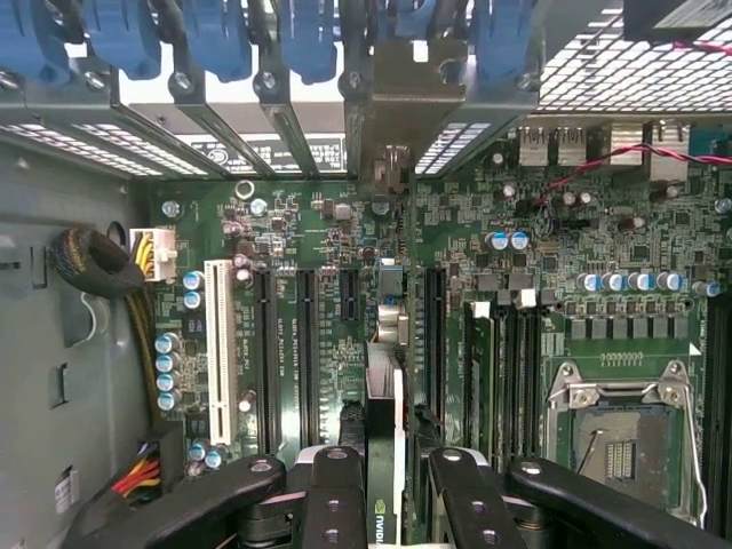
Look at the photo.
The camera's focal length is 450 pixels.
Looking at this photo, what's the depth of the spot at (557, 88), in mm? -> 154 mm
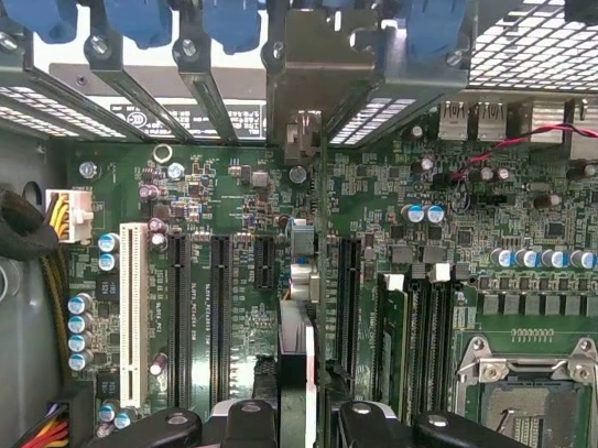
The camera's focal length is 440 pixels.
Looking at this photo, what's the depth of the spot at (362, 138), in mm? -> 184 mm
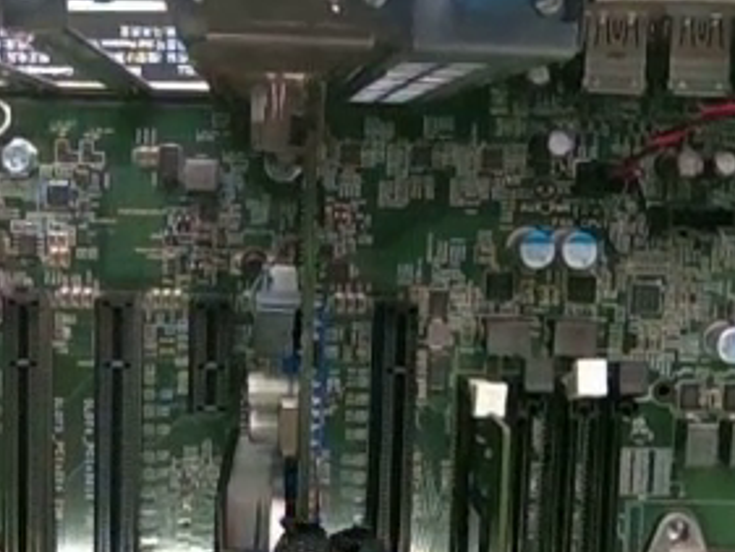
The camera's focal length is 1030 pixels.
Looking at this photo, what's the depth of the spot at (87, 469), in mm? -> 230 mm
